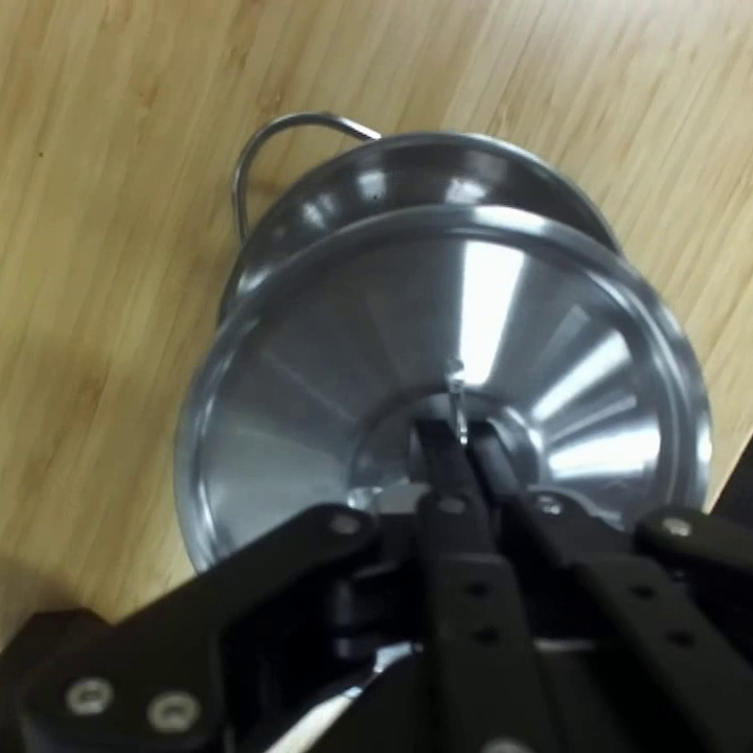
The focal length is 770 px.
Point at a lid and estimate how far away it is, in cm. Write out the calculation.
Location: (441, 289)
Opposite edges: (186, 400), (691, 350)
Apparent size = √((691 − 186)² + (400 − 350)²) = 507 px
True size ≈ 10.9 cm
Distance = focal length × true size ÷ apparent size = 770 × 10.9 ÷ 507 = 16.6 cm
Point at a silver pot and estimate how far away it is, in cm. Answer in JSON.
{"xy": [428, 168], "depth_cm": 20.1}
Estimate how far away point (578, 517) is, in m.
0.13
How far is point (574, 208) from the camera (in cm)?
19.7
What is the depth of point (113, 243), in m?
0.26
